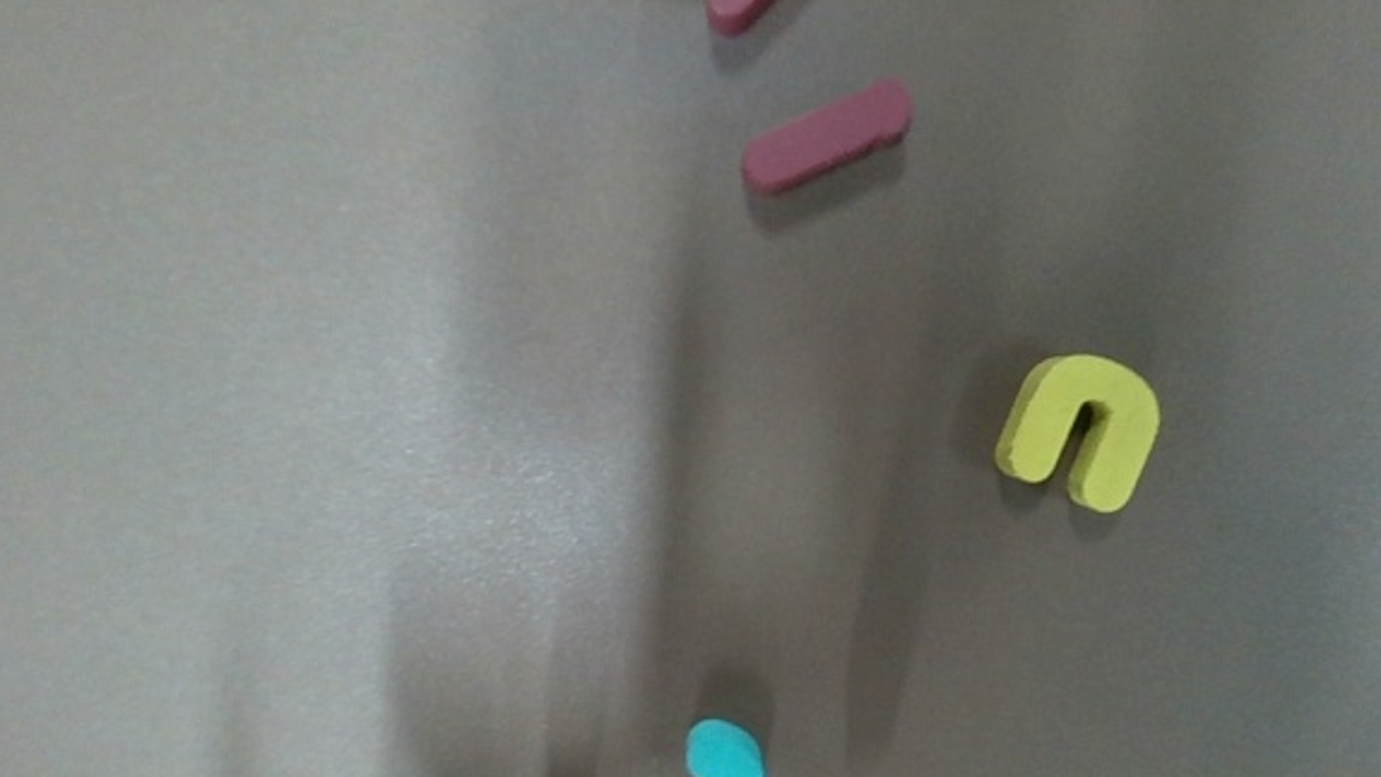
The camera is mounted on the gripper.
- Measure the straight-line distance from the yellow n-shaped letter at (1083,381) to the dark pink stroke at (828,133). Answer in a sentence.
- A string stretched from the yellow n-shaped letter to the dark pink stroke would measure 59 millimetres.
- Looking at this photo, what's the depth of the dark pink stroke? Answer in a sentence.
- As far as I can tell, the dark pink stroke is 151 millimetres from the camera.
- Determine the length of the dark pink stroke. Answer in a sentence.
- The longest measurement of the dark pink stroke is around 30 millimetres.
- Depth of the yellow n-shaped letter from the viewer? Answer in a sentence.
- The z-distance from the camera to the yellow n-shaped letter is 157 millimetres.
